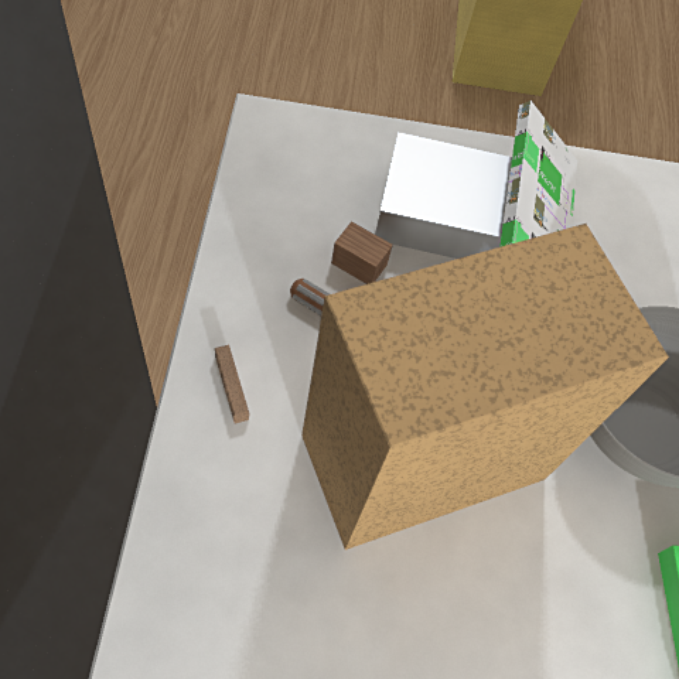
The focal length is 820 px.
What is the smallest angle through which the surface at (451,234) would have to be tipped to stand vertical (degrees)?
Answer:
1°
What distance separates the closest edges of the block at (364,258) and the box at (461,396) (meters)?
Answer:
0.091m
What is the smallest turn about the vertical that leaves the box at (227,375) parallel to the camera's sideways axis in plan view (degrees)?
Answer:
72°
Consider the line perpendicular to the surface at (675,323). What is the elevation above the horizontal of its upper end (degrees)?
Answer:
9°
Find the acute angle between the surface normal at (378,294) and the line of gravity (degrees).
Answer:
0°
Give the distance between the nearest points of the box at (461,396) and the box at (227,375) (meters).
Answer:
0.035m
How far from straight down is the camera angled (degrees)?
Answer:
29°
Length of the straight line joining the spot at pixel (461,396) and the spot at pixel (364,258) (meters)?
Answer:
0.228m
